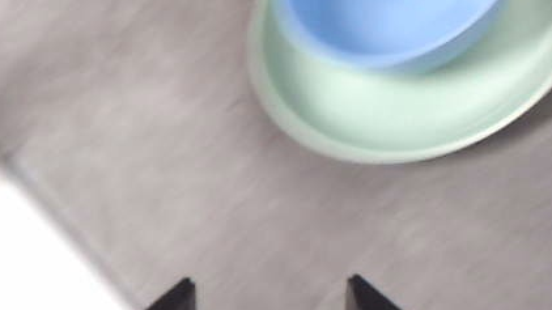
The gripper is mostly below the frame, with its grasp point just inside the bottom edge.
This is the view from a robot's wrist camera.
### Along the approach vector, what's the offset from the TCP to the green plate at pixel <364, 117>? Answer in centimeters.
23.9

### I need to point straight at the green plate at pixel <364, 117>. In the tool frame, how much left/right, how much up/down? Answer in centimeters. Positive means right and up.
5.8, -3.6

